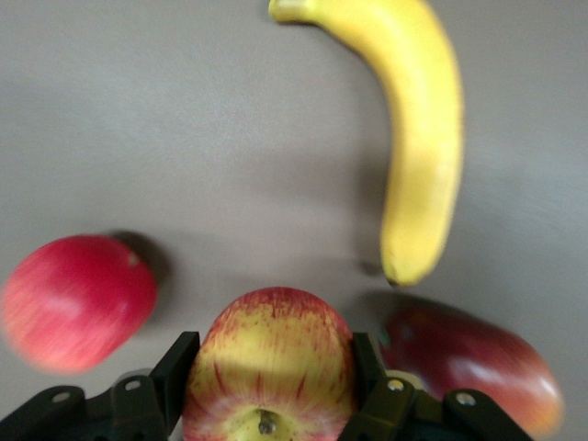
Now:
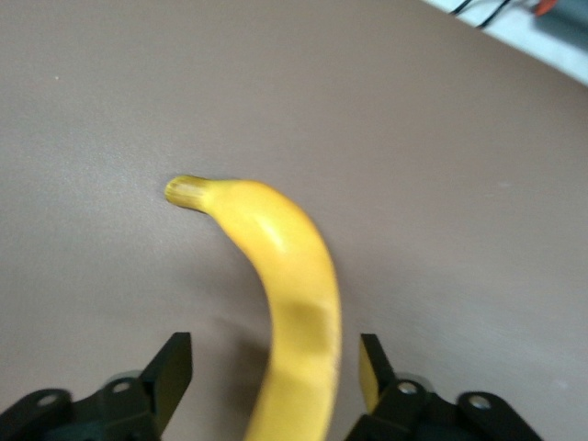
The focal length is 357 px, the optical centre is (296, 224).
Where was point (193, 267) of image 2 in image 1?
[307, 82]
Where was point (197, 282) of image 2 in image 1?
[314, 94]
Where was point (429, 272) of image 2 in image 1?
[536, 36]
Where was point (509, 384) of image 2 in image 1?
out of view
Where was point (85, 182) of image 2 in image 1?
[193, 23]
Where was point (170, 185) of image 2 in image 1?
[273, 1]
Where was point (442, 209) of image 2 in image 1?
out of view
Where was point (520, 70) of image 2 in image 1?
out of view
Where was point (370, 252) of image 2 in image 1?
[472, 29]
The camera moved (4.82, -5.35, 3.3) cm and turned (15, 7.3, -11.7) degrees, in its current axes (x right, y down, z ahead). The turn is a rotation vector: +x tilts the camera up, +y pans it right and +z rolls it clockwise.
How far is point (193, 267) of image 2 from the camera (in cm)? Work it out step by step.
Match in image 1: (307, 82)
Lens distortion: small
With the camera's turn undone = (307, 82) rotated by (-15, -7.3, 11.7) degrees = (280, 182)
Disparity in x = 280 − 193 = 87 px
Pixels from centre = 280 − 296 = -16 px
Depth = (focal length × move right − pixels from centre × move ahead) ÷ disparity = (357 × 4.82 − (-16) × 3.3) ÷ 87 = (1720.74 − (-52.8)) ÷ 87 = 1773.54 ÷ 87 = 20.4 cm
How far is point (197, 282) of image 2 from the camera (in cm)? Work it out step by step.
Match in image 1: (314, 94)
Lens distortion: small
With the camera's turn undone = (314, 94) rotated by (-15, -7.3, 11.7) degrees = (284, 194)
Disparity in y = 194 − 282 = -88 px
Pixels from centre = 194 − 224 = -30 px
Depth = (focal length × move down − pixels from centre × move ahead) ÷ disparity = (357 × (-5.35) − (-30) × 3.3) ÷ (-88) = (-1909.95 − (-99)) ÷ (-88) = -1810.95 ÷ (-88) = 20.6 cm
